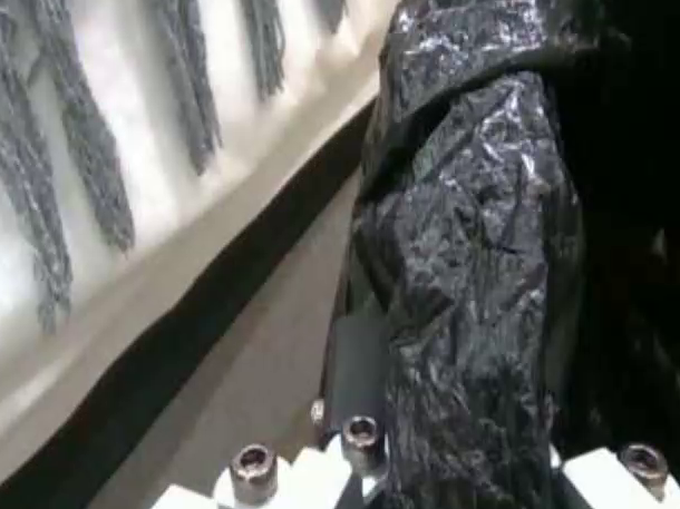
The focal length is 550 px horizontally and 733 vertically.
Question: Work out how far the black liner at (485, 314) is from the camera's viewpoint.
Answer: Roughly 9.7 centimetres.

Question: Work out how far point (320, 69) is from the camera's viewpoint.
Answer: Roughly 32.3 centimetres.

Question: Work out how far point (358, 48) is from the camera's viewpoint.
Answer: Roughly 34.8 centimetres.

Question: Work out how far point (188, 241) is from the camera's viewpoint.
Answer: Roughly 27.5 centimetres.

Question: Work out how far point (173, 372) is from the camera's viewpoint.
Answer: Roughly 36.5 centimetres.

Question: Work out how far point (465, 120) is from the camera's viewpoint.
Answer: Roughly 11.7 centimetres.

